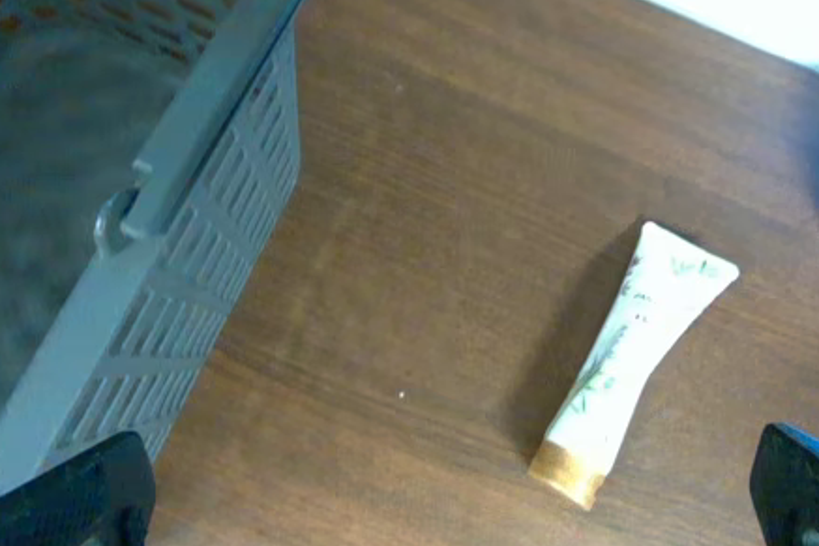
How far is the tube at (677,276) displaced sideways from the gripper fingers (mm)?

164mm to the right.

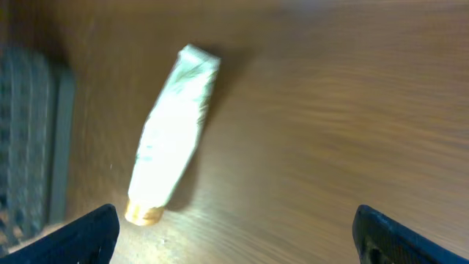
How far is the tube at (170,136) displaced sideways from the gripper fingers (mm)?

74mm to the left.

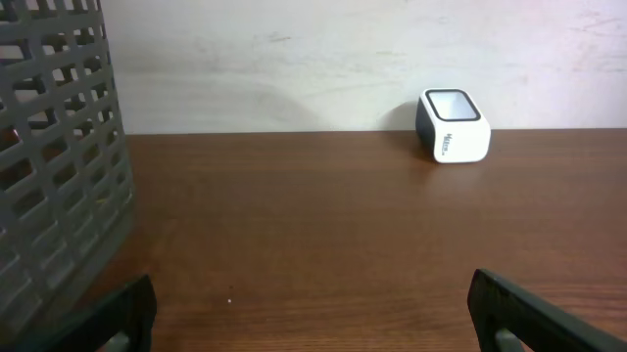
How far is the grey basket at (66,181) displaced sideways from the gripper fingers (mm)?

201mm to the left.

